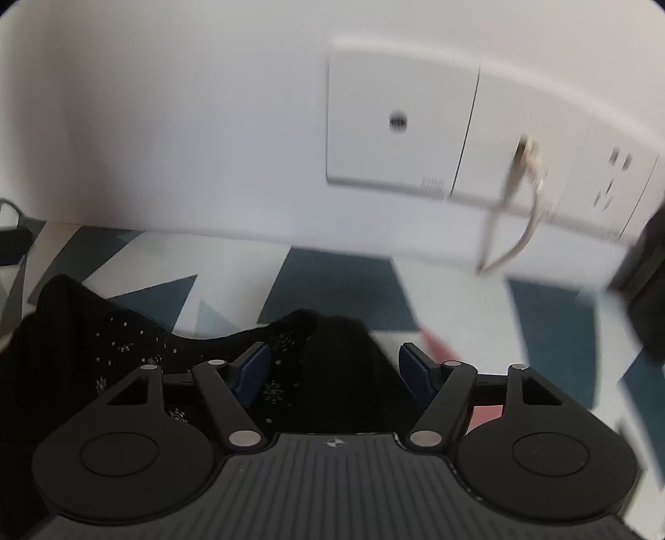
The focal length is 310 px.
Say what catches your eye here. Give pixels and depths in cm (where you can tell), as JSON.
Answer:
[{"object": "black garment", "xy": [125, 353], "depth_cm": 15.6}, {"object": "pale cable", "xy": [528, 224]}, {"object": "socket panel", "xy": [399, 125], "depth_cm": 16.3}]

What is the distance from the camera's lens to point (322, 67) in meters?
0.144

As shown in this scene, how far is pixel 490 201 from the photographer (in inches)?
7.45

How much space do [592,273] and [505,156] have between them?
0.532 ft

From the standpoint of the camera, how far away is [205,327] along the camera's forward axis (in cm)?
18.7

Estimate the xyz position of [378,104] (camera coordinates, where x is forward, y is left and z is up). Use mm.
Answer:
(156, -24, 100)

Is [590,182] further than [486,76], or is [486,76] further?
[590,182]

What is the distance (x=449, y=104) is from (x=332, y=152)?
7.8 cm

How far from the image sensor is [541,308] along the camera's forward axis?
203 mm

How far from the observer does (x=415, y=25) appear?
0.119 m

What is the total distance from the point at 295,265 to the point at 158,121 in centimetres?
15.1

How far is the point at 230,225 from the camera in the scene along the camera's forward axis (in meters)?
0.239

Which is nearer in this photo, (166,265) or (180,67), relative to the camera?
(180,67)

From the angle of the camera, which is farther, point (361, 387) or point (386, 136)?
point (386, 136)

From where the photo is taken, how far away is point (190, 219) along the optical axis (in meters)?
0.240

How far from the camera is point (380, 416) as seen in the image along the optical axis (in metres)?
0.130

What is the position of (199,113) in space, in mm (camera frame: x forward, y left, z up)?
(171, 91, 110)
